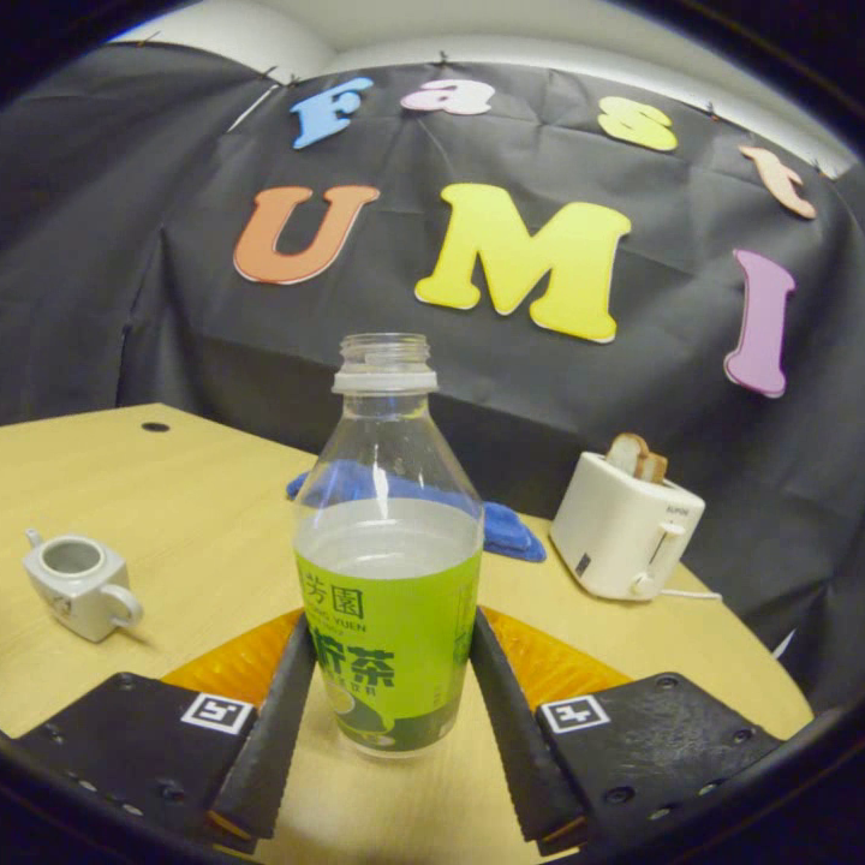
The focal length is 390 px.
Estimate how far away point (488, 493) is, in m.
0.66
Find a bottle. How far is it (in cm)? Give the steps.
Location: (387, 502)
Edges: (294, 545), (481, 545)
Size in pixels = 481 − 294 = 187 px
True size ≈ 5.4 cm
Distance = focal length × true size / size in pixels = 390 × 5.4 / 187 = 11.3 cm
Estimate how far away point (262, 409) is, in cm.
78.5
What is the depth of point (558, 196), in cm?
56.2
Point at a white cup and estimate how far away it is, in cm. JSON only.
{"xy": [88, 572], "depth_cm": 16.9}
